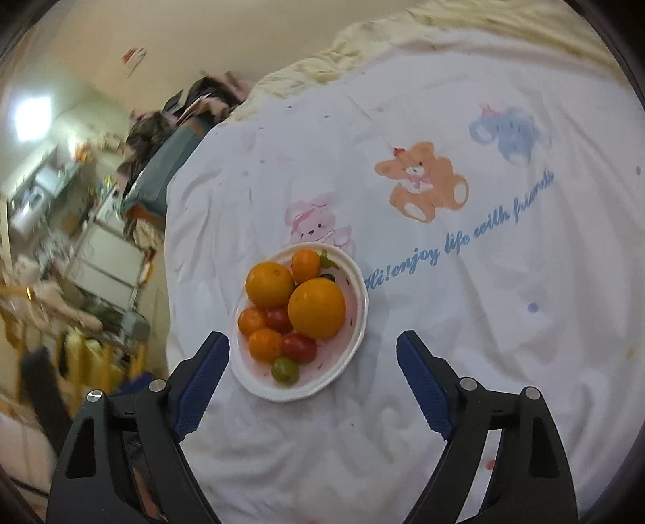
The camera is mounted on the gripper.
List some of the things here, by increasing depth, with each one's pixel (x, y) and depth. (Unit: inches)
- orange fruit: [316, 308]; 9.4 in
- green fruit: [284, 370]; 9.5 in
- white bowl: [334, 354]; 9.7 in
- red tomato: [302, 349]; 9.9 in
- orange fruit: [265, 344]; 10.4 in
- orange fruit: [305, 263]; 11.2 in
- red tomato: [277, 319]; 11.4 in
- orange fruit: [268, 284]; 11.5 in
- orange fruit: [251, 319]; 11.7 in
- green fruit: [325, 263]; 11.8 in

